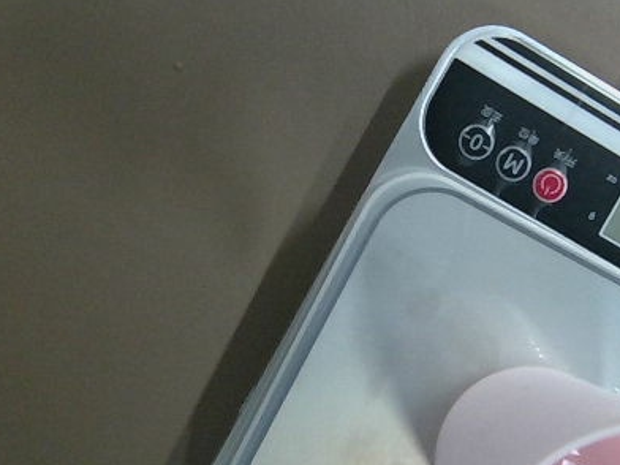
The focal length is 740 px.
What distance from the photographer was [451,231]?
0.233 m

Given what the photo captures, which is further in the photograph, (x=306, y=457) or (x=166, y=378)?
(x=166, y=378)

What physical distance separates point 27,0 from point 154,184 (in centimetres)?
7.3

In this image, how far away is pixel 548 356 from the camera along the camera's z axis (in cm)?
24.2

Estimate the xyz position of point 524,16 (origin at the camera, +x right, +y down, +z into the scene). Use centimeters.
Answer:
(7.6, -7.7, 25.3)

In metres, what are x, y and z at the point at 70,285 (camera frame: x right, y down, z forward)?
(-0.082, 0.018, 0.263)

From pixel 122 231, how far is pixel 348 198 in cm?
7.8

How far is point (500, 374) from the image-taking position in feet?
0.786

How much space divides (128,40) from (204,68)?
1.04 inches

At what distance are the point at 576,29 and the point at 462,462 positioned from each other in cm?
15.5

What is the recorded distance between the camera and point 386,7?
0.253 meters

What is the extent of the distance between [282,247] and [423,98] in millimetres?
72

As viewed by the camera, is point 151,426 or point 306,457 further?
point 151,426

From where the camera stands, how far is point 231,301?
263 millimetres

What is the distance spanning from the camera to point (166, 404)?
10.51 inches

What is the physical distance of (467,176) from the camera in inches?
9.55

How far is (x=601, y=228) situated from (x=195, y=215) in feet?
0.459

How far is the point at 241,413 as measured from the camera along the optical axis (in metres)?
0.245

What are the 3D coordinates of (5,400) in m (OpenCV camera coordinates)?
(-0.104, 0.058, 0.266)

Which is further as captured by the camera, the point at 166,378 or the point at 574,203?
the point at 166,378

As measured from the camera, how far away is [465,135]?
24.0 centimetres
